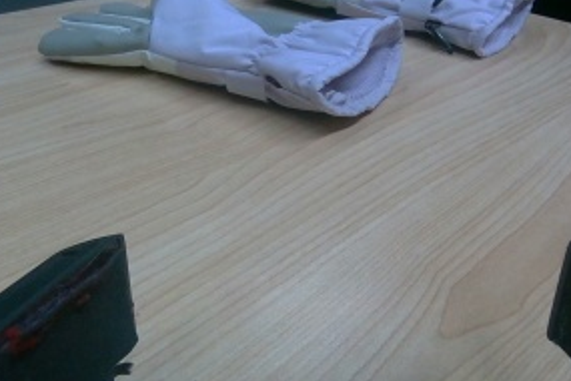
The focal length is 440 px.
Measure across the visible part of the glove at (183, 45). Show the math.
Actual size: about 23.9 cm
Edge pixels: (52, 30), (397, 70)
Size in the image = sqrt((397 - 52)^2 + (70 - 30)^2) = 347 px
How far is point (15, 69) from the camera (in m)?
0.306
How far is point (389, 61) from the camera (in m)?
0.271
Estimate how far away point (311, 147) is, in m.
0.234
